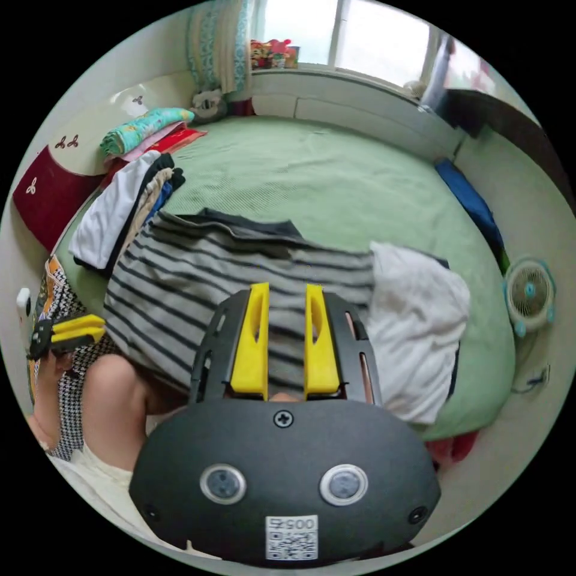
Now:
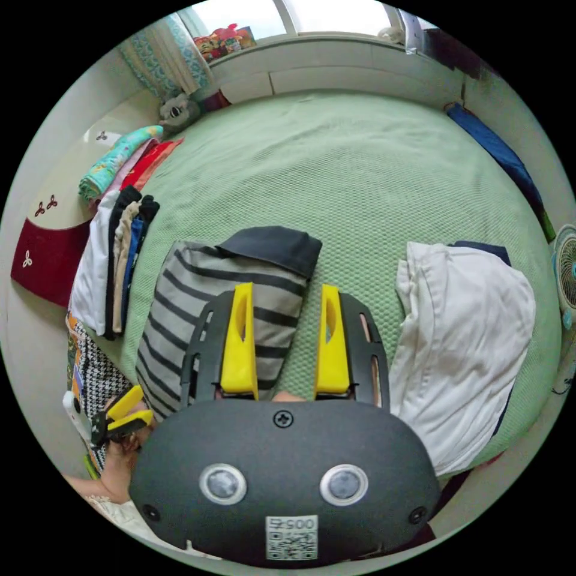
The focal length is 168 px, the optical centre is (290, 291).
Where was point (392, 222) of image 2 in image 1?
[364, 231]
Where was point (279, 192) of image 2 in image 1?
[293, 198]
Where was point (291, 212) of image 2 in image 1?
[300, 212]
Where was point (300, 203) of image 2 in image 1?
[307, 208]
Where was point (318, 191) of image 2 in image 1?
[320, 204]
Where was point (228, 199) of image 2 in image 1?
[253, 193]
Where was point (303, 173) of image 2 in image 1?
[311, 190]
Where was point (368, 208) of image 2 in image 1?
[350, 221]
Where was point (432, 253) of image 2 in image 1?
[386, 247]
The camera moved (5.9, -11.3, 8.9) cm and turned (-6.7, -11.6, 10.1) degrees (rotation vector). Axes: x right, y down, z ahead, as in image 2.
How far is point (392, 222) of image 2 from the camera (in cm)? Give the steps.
In image 1: (364, 231)
Lens distortion: too large to triangulate
Estimated depth ≈ 21.5 cm
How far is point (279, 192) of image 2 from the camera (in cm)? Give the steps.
In image 1: (293, 198)
Lens distortion: too large to triangulate
Estimated depth ≈ 28.3 cm
